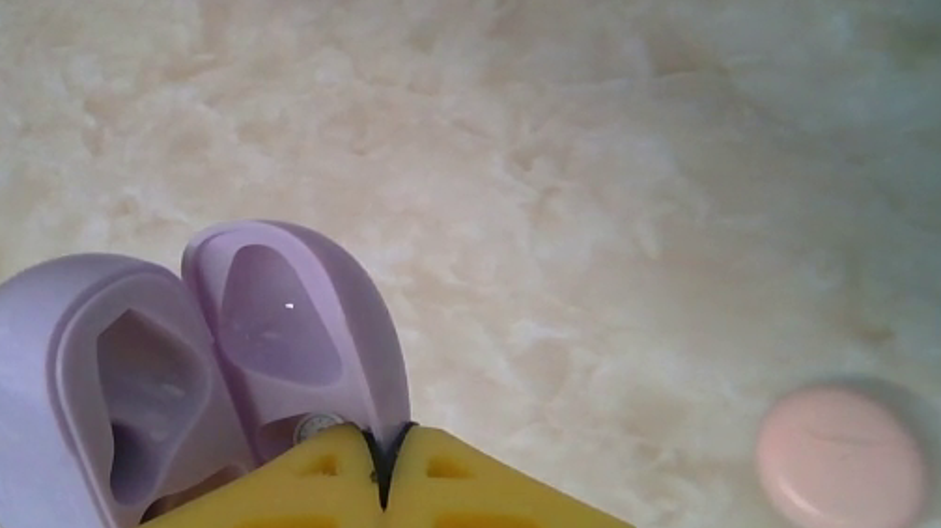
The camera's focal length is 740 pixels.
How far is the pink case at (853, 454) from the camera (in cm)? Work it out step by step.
Physical size ≈ 4.7 cm
Edges: (788, 519), (893, 415)
Apparent size = √((893 − 788)² + (519 − 415)²) = 148 px
Depth = focal length × physical size ÷ apparent size = 740 × 4.7 ÷ 148 = 23.5 cm
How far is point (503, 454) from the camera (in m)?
0.288
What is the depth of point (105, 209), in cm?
42.7
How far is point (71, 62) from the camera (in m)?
0.504
